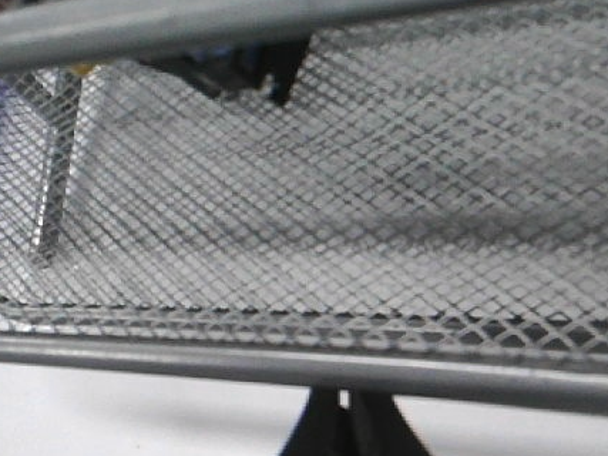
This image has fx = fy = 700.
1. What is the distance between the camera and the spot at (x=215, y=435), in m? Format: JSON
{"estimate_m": 0.242}
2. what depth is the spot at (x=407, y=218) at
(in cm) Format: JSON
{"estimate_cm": 23.8}
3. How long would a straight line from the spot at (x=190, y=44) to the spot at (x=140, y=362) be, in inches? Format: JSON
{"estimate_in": 3.2}
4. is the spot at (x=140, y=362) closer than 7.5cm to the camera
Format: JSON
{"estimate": false}
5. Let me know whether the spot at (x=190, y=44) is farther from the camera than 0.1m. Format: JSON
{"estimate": false}
